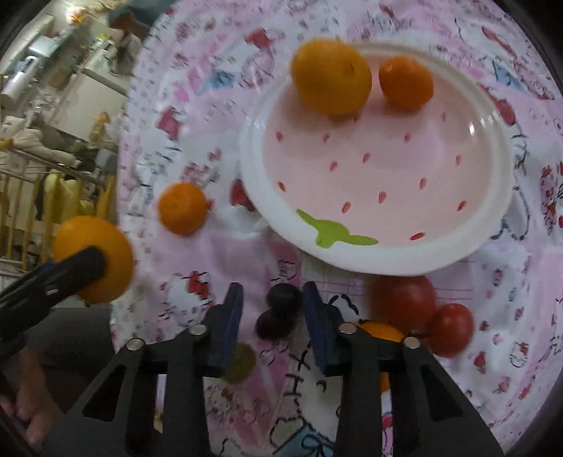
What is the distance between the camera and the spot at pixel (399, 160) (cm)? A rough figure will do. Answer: 12 cm.
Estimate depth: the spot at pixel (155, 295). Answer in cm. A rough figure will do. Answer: 18 cm.
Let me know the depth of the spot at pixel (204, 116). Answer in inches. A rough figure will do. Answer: 8 in.
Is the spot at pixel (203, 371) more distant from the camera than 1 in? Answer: Yes.
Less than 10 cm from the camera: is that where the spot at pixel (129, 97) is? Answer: No.
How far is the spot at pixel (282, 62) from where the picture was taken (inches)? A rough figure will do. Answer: 7 in.
